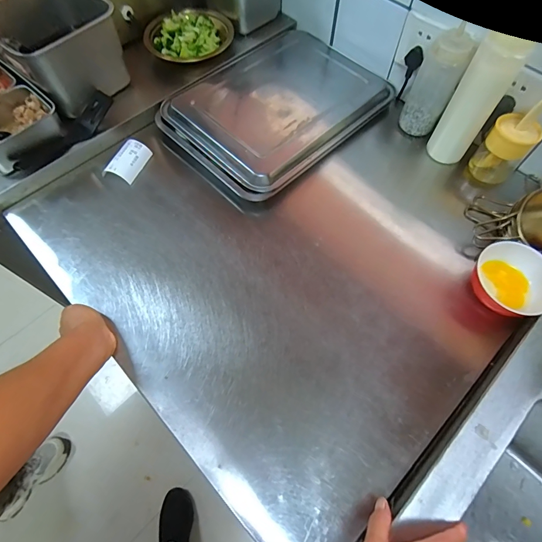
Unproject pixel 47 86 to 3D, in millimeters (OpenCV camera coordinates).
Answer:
(-367, -303, 570)

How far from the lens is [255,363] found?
465 mm

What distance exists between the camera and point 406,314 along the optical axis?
0.498m

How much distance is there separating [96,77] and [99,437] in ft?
3.362

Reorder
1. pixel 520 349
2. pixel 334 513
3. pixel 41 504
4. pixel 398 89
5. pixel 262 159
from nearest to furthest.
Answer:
pixel 334 513 < pixel 520 349 < pixel 262 159 < pixel 398 89 < pixel 41 504

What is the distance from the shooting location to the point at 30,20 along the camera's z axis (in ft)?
1.936

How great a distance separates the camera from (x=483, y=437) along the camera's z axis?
398 mm

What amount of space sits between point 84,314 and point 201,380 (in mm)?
189

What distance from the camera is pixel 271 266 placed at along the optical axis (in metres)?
0.529

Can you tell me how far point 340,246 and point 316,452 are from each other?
29.0 cm

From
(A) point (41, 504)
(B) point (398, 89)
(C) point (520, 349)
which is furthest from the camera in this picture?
(A) point (41, 504)

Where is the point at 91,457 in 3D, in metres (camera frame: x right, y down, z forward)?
(-0.558, 0.580, 1.076)

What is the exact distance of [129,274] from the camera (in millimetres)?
525

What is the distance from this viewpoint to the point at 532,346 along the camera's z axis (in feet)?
1.455

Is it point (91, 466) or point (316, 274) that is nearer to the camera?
point (316, 274)

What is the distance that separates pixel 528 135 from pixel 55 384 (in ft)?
2.350

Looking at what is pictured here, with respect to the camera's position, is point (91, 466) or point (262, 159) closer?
point (262, 159)

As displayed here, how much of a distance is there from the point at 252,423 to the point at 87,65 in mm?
626

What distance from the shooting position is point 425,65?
0.561 m

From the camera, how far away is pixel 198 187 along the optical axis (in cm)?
59.2

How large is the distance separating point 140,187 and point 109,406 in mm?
861

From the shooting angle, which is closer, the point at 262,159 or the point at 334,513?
the point at 334,513

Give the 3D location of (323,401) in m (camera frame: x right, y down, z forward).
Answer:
(0.067, 0.168, 0.445)
